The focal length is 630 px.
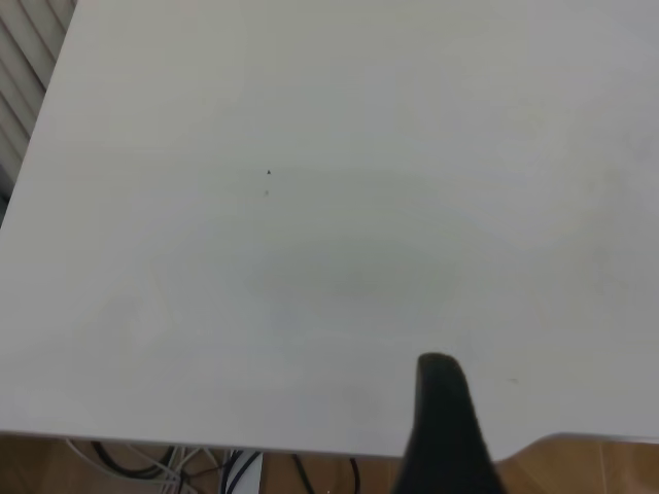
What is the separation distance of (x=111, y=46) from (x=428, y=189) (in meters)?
0.347

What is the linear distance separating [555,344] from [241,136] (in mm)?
326

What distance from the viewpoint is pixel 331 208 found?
21.55 inches

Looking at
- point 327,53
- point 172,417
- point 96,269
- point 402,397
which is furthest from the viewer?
point 327,53

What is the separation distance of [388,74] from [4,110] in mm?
400

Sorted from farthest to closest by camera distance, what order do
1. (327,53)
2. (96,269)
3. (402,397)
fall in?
(327,53) > (96,269) > (402,397)

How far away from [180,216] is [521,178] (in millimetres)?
299

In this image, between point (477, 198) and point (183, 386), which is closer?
point (183, 386)

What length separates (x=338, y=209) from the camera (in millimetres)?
547

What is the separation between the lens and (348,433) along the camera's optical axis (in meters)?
0.463

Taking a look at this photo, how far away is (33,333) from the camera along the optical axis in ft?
1.643

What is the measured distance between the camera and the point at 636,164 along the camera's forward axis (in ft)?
1.844

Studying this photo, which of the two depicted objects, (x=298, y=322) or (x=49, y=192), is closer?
(x=298, y=322)

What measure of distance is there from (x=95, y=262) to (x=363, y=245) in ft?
0.734

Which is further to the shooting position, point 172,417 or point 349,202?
point 349,202

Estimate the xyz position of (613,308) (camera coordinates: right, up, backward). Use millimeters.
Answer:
(219, -43, -503)

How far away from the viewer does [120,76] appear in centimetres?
61.4

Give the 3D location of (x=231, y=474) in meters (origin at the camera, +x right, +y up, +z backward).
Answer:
(-0.213, -0.447, -1.285)

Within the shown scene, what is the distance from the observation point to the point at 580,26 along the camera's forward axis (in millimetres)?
635

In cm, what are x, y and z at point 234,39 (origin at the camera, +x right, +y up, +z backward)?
(-10.2, 21.5, -63.4)

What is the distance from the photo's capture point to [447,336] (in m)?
0.495

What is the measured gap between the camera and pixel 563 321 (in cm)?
49.9

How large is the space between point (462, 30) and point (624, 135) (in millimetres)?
187
